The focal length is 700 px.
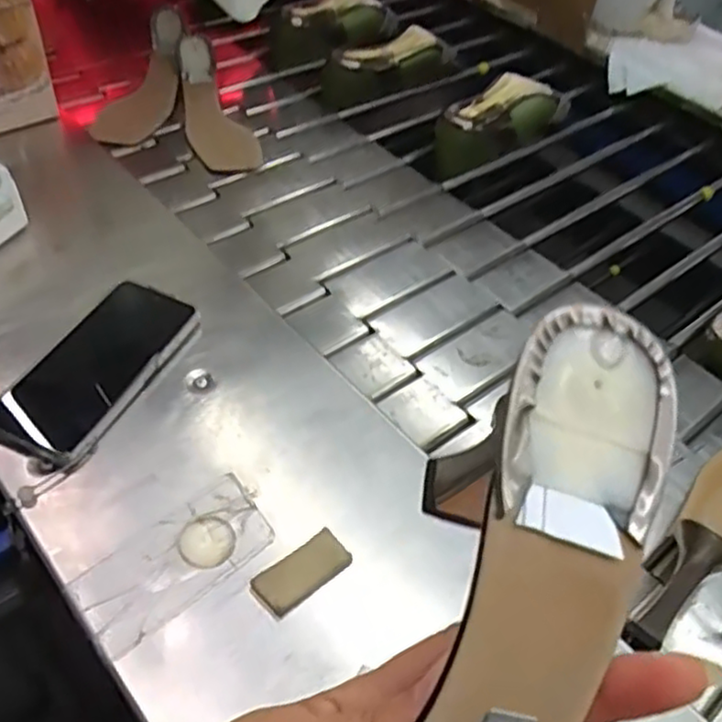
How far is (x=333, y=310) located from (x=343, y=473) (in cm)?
22.3

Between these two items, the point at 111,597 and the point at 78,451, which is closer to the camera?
the point at 111,597

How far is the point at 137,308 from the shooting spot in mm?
570

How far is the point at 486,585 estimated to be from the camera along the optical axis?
0.518 feet

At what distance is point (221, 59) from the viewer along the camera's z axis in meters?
1.020

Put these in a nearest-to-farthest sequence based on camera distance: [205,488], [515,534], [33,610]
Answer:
[515,534] → [205,488] → [33,610]

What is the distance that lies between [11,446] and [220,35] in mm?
801

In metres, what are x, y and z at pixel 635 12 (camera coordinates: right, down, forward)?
(0.422, -0.536, 1.076)

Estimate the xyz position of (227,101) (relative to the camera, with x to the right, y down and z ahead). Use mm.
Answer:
(-196, -381, 1027)

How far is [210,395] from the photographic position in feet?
1.752

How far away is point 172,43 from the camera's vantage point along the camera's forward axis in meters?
0.952

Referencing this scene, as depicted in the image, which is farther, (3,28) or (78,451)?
(3,28)

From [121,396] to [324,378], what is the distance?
15.3 centimetres

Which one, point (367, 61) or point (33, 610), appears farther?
point (367, 61)

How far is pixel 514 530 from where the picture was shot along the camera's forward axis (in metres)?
0.164

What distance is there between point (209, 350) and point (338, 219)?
0.274m

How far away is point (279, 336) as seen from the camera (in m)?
0.590

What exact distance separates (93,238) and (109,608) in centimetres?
37.1

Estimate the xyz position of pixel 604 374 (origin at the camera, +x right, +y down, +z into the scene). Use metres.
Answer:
(0.062, 0.003, 0.179)

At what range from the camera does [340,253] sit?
0.732 meters

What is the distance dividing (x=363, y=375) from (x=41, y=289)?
30.1cm

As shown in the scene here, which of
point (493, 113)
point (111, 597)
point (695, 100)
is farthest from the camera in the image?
point (695, 100)

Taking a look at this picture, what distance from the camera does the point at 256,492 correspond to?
18.87 inches
